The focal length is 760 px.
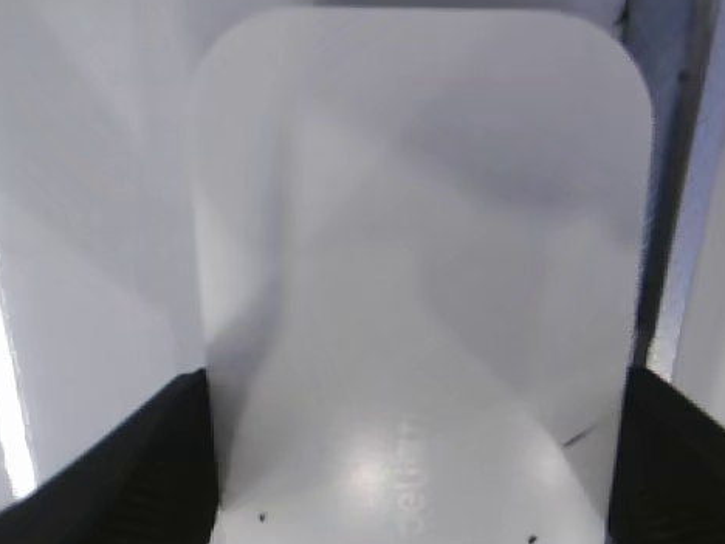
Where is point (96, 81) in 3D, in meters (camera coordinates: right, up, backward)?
(-0.045, 0.032, -0.133)

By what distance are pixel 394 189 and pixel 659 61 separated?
0.179 feet

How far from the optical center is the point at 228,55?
0.09 metres

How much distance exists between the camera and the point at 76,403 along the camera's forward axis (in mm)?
163

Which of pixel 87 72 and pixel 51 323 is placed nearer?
pixel 87 72

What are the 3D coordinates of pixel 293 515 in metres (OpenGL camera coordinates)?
(-0.010, -0.036, -0.114)

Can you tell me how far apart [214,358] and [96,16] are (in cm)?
6.2

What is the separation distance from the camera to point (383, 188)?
0.10m

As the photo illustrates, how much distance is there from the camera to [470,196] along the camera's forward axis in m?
0.10

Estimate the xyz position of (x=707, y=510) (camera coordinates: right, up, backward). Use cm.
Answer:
(3.9, -2.7, -8.4)

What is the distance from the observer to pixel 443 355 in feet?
0.34

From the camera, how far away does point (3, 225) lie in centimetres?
14.7

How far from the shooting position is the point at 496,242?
0.320 feet

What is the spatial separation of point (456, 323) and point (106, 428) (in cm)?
9.5

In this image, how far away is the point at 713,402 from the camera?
5.82 inches

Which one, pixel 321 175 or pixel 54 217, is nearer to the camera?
pixel 321 175

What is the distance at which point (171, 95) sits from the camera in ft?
0.43

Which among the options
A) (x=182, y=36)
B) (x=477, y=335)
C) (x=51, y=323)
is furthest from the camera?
(x=51, y=323)

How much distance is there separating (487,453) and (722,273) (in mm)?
62

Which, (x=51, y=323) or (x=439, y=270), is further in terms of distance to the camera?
(x=51, y=323)

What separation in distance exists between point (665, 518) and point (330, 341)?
0.158 feet

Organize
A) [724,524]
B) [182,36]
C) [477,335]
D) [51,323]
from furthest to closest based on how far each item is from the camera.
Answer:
[51,323] → [182,36] → [477,335] → [724,524]

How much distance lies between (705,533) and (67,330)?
4.78 inches
